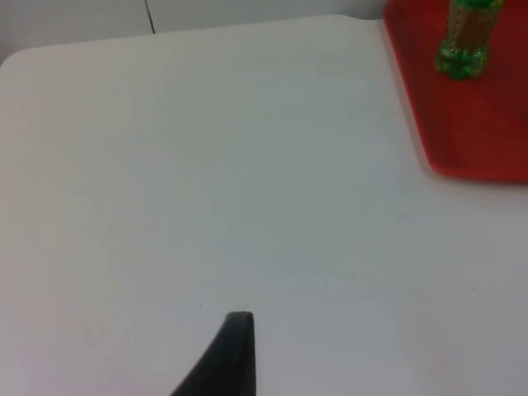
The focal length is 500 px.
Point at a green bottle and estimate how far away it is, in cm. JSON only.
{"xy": [463, 49], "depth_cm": 59.9}
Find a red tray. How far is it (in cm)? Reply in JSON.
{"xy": [472, 121], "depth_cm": 57.5}
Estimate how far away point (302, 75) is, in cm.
65.2
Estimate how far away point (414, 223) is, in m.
0.489
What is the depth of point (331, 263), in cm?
46.5
